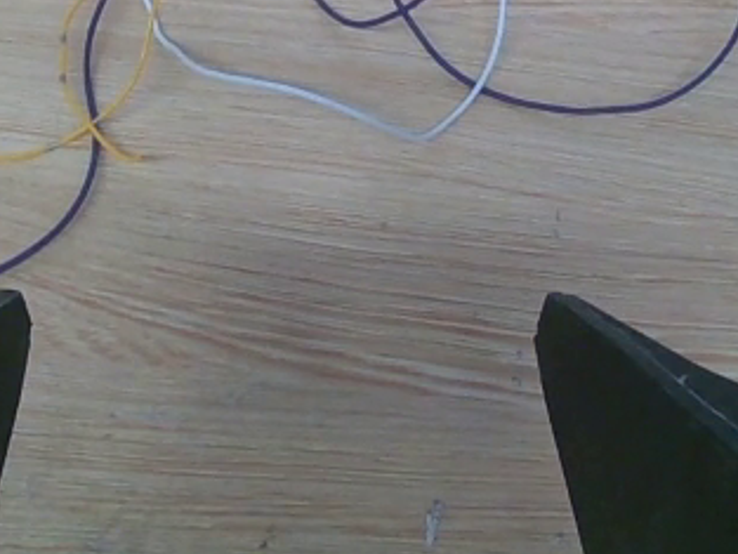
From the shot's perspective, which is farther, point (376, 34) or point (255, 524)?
point (376, 34)

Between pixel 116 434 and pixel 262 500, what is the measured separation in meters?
0.036

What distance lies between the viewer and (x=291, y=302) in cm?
23.0

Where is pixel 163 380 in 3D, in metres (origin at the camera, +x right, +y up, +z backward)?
(-0.048, -0.024, -0.218)

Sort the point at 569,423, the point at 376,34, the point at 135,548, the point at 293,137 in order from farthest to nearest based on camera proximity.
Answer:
the point at 376,34 → the point at 293,137 → the point at 135,548 → the point at 569,423

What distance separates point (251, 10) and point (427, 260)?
0.096 metres

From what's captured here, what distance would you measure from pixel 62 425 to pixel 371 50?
0.136m

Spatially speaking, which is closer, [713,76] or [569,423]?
[569,423]

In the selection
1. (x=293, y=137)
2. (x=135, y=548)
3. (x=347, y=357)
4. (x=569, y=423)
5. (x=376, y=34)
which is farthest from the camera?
(x=376, y=34)

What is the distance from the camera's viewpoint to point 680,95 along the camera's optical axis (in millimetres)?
269

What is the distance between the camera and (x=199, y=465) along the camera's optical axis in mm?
210

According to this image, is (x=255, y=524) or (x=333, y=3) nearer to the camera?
(x=255, y=524)

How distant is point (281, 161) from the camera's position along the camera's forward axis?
9.79 inches

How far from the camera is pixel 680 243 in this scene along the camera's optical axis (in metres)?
0.250

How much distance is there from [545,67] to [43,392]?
0.167 m

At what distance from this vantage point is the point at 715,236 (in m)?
0.252

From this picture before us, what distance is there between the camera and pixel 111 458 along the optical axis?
208mm

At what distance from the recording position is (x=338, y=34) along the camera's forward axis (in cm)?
27.1

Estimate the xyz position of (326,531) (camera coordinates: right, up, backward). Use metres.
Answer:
(-0.010, -0.055, -0.206)

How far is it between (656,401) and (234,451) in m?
0.126

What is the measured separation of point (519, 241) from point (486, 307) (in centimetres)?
2.2

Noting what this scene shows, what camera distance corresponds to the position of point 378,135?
0.256 metres

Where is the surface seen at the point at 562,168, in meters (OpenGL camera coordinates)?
(0.053, 0.030, -0.257)
